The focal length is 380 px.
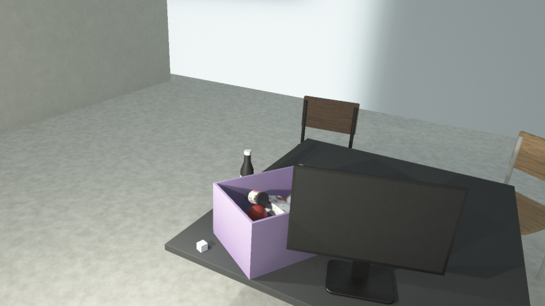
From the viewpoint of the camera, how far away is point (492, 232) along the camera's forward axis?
1618 mm

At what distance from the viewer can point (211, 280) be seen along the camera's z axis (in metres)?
2.242

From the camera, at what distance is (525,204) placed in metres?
2.342

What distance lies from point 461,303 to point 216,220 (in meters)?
0.879

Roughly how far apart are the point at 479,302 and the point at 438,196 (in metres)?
0.416

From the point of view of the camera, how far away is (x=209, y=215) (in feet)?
5.294

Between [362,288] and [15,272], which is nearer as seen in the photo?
[362,288]

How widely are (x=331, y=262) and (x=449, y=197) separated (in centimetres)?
47.0

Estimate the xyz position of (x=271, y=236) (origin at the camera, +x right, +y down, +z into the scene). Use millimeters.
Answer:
(-3, 273, 1253)

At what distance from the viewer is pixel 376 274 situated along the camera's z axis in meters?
1.318

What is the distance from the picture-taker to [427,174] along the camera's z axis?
2.117 m

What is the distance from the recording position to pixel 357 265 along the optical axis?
1279 mm

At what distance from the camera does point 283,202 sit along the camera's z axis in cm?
147.1

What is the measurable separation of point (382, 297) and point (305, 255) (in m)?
0.296

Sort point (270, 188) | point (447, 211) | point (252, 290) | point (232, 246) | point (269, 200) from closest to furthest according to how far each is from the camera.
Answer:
point (447, 211), point (232, 246), point (269, 200), point (270, 188), point (252, 290)

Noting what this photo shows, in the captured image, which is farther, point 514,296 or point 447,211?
point 514,296

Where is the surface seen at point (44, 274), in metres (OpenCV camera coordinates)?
(-1.312, 0.697, 2.209)

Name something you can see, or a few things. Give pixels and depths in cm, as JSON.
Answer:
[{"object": "bottle", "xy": [257, 197], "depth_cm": 138.7}, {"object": "block", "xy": [202, 246], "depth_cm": 138.0}]
